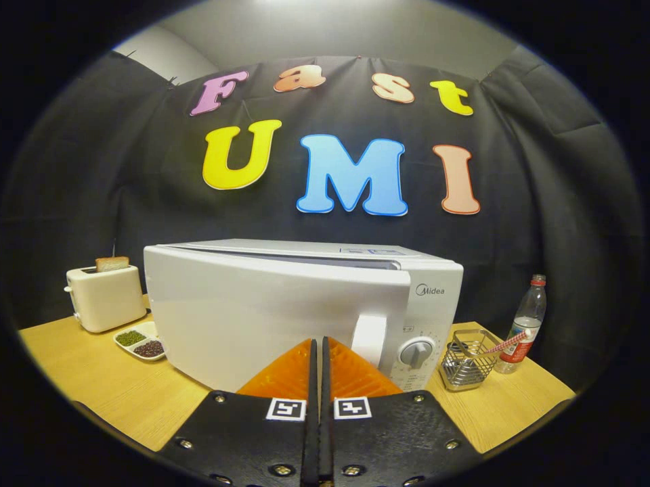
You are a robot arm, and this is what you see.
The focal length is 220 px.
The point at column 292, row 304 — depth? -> 152 mm
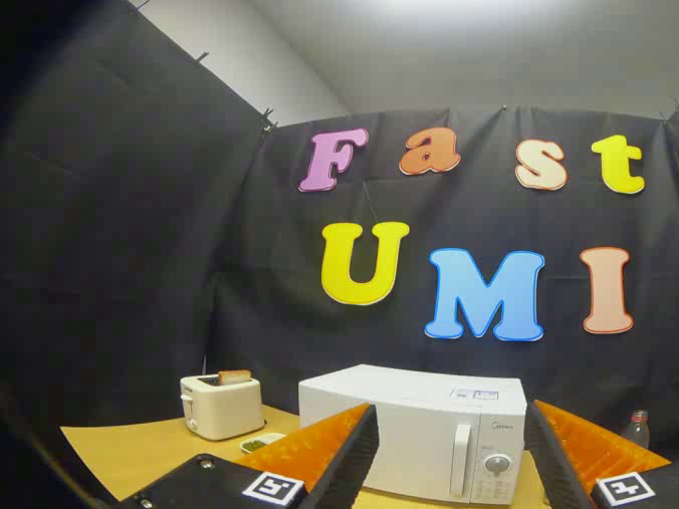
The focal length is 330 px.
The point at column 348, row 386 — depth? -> 562 mm
